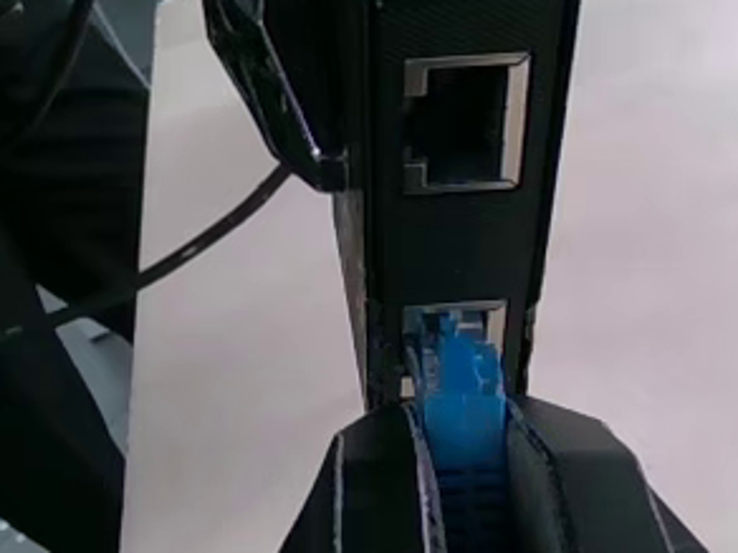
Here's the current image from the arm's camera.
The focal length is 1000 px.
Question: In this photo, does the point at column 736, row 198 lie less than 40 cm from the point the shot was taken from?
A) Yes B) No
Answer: A

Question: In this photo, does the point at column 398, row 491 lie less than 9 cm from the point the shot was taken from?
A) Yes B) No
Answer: A

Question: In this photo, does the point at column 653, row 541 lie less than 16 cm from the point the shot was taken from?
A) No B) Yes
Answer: B

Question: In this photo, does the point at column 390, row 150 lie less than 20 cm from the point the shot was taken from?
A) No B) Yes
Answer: B

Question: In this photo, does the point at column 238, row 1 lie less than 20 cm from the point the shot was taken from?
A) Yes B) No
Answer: A

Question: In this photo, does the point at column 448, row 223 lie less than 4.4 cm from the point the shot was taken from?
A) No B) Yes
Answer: A

